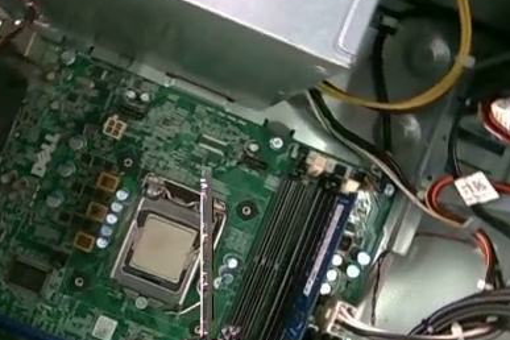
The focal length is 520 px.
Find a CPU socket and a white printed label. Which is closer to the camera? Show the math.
CPU socket: pixel (160, 251), depth ≈ 30.0 cm
White printed label: pixel (473, 187), depth ≈ 24.0 cm
Depths: 24.0 < 30.0
Closer to the camera: white printed label
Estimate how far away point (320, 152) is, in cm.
31.0
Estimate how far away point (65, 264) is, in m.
0.302
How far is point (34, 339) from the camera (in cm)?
29.1
